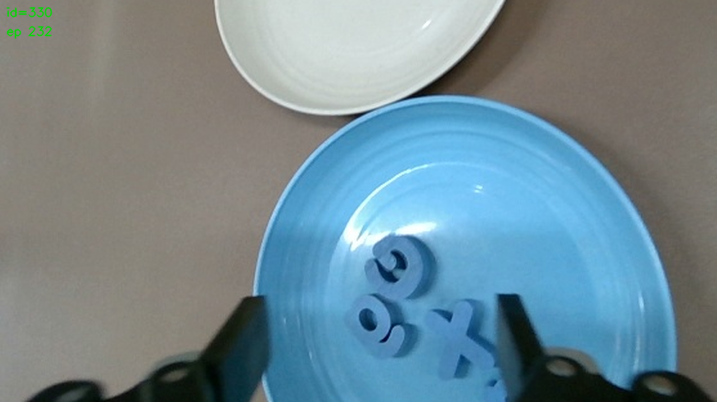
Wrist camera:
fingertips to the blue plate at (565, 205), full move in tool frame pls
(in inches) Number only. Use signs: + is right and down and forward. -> +3.1, -0.8, +2.2
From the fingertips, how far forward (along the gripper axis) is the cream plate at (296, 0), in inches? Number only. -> 6.4
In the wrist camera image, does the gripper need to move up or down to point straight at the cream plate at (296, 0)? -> up
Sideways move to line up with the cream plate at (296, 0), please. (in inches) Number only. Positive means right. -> -2.4
